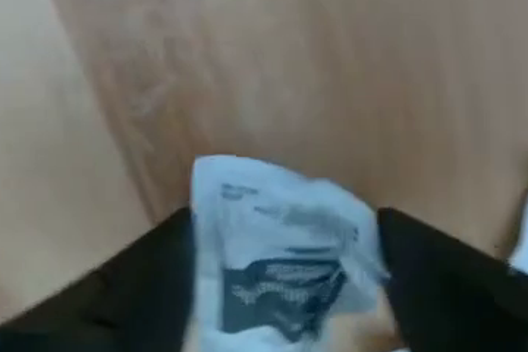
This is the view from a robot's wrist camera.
What is the distance that the fingertips are from the small white packet @ x=289, y=258?
0.5 inches

